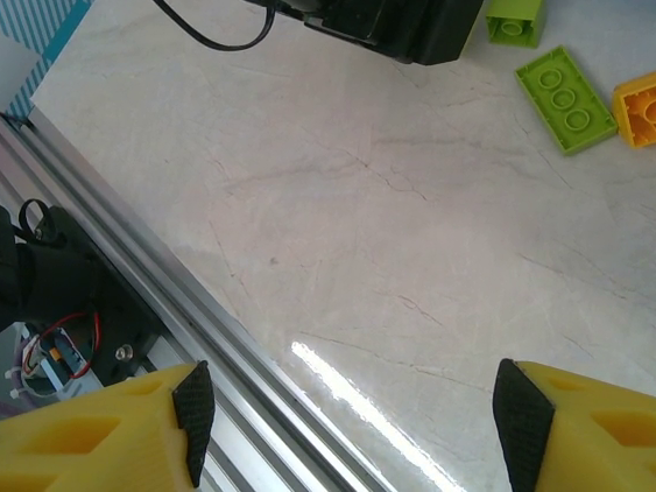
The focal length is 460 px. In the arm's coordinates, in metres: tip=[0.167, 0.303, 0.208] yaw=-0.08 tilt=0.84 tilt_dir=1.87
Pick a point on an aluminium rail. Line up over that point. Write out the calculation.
Aluminium rail: at (153, 282)
Spot straight below the gripper: (481, 367)
Gap right in the image: about -0.265 m
Gap up in the image: about 0.068 m
Image right, in the arm's axes = (cos(yaw), sin(yaw)) = (cos(-0.08), sin(-0.08)) = (0.997, -0.080)
Image up, in the arm's axes = (-sin(yaw), cos(yaw)) = (0.080, 0.997)
Move = gap right * image right + gap up * image up = -0.265 * (0.997, -0.080) + 0.068 * (0.080, 0.997) = (-0.259, 0.089) m
Goal = tip + move = (0.167, 0.303) + (-0.259, 0.089) = (-0.092, 0.392) m
Distance to move = sqrt((-0.259)^2 + 0.089^2) = 0.274 m
Lined up to begin with (within 0.02 m)? 0.274 >= 0.02, so no
